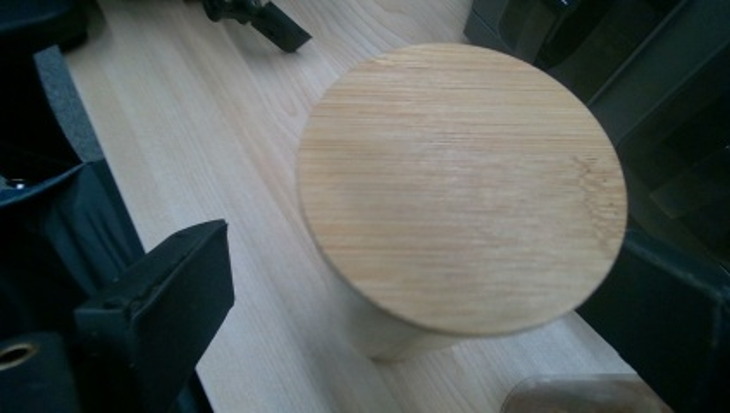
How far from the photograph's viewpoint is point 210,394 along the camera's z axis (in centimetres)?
19.4

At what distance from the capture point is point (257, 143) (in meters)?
0.26

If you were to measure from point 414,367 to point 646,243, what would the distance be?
156mm

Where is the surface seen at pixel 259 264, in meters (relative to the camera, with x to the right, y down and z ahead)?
(-0.063, 0.035, 0.224)

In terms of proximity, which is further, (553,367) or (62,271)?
(62,271)

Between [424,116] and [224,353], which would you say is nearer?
[424,116]

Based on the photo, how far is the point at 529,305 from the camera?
64 millimetres

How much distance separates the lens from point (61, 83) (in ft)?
1.02

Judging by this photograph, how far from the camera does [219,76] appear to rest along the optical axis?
11.08 inches

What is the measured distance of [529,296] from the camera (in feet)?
0.21

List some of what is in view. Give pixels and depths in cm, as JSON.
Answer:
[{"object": "round bamboo lid", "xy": [460, 183], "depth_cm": 7.5}]

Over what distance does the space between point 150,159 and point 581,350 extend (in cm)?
29.2

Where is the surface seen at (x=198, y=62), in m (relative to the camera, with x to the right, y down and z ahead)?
(-0.127, -0.110, 0.286)

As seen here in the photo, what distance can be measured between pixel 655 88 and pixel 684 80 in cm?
1.3

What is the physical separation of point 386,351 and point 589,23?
19.9cm

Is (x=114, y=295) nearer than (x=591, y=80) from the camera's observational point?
Yes

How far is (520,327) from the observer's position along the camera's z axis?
63mm

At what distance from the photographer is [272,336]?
8.18 inches
